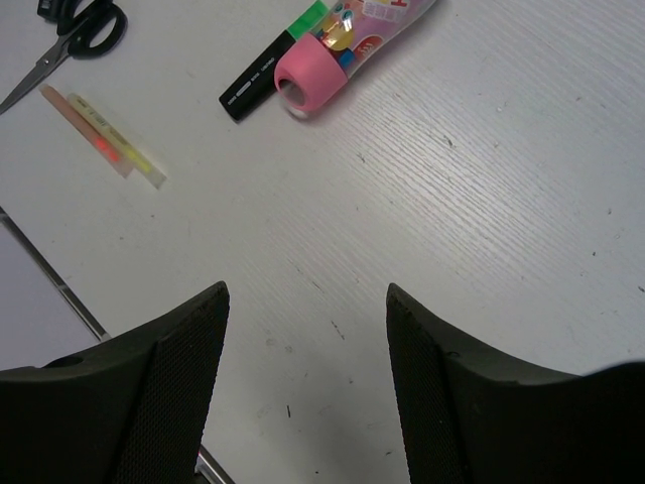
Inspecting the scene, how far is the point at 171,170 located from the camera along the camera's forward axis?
12.65 inches

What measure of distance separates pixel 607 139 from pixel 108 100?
38.2 cm

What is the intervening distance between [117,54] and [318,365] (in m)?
0.31

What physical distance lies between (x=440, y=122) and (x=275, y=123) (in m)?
0.12

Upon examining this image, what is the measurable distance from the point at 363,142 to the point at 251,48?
12.0 centimetres

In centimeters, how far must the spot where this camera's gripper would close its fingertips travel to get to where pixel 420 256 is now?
14.5

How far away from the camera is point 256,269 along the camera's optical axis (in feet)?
0.99

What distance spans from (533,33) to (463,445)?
287 millimetres

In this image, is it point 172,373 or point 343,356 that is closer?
point 172,373

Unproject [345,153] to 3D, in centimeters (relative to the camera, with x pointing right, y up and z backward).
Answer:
(1.6, 6.9, -28.8)

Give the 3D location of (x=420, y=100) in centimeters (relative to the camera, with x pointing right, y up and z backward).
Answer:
(6.9, 10.4, -27.7)

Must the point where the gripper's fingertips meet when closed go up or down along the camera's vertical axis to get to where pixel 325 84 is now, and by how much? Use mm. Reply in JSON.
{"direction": "up", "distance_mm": 126}

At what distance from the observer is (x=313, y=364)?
0.947 feet

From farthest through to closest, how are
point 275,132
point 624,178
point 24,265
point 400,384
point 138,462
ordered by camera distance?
point 24,265 → point 275,132 → point 624,178 → point 400,384 → point 138,462

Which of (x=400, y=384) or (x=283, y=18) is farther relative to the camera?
(x=283, y=18)

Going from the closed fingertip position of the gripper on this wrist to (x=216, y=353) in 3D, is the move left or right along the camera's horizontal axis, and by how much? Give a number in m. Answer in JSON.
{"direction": "left", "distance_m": 0.029}

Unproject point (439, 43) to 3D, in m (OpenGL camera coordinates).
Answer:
(0.082, 0.144, -0.275)

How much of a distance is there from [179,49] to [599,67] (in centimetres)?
30.9

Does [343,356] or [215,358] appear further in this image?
[343,356]

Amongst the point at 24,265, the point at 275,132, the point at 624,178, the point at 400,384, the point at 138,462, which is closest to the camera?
the point at 138,462

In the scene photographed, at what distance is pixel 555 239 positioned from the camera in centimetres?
25.4

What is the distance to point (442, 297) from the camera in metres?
0.27

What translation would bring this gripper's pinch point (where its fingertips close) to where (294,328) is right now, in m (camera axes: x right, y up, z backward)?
(-0.014, -0.043, -0.143)

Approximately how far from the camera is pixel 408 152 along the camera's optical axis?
0.28 meters

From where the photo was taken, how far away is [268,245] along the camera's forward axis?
0.30m

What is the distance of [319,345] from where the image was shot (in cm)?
28.8

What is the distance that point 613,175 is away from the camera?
9.75 inches
